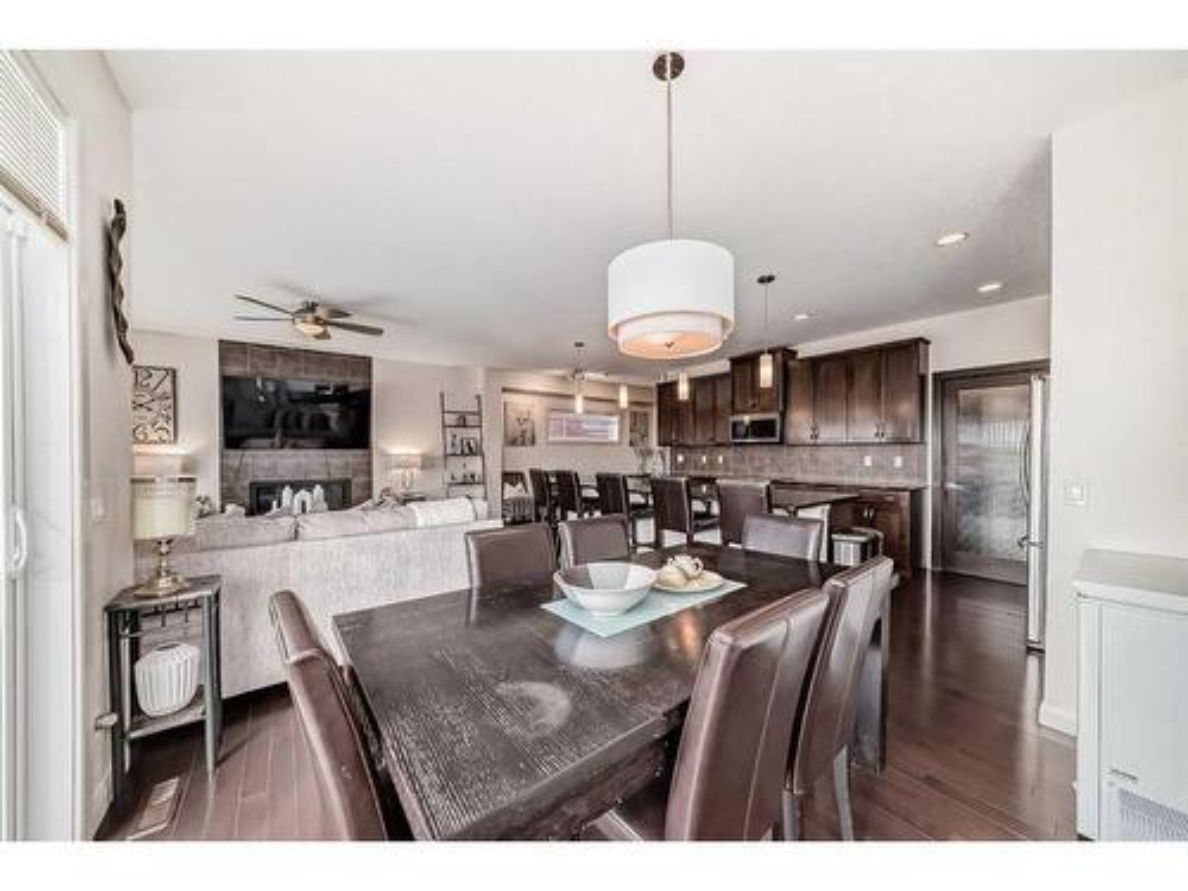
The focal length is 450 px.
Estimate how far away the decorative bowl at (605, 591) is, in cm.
152.8
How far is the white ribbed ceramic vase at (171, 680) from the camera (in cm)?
175.7
